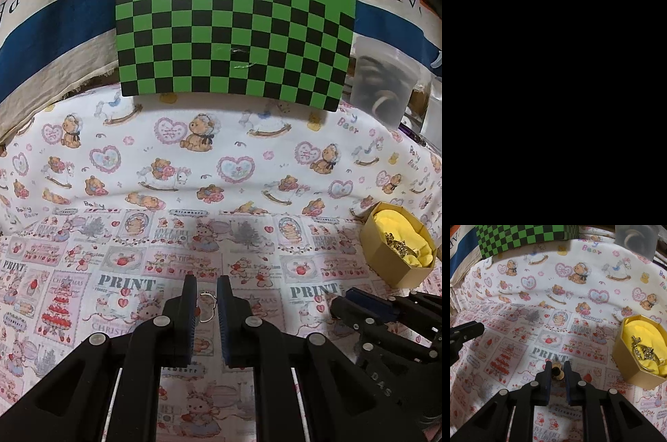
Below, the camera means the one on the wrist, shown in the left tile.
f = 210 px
Q1. Say which is nearer to the lens: pixel (76, 217) or pixel (196, 271).
A1. pixel (196, 271)

Q2. Pixel (136, 225) closer than pixel (144, 133)? Return a boolean.
A2. False

Q3. What's the as-the-crow-flies distance from pixel (194, 136) to pixel (144, 133)? Use centimeters. Leave out the unit.
A3. 4.6

Q4. Between pixel (298, 283) and pixel (129, 216), what's the distance? Use centimeters. Leave out the unit.
A4. 19.9

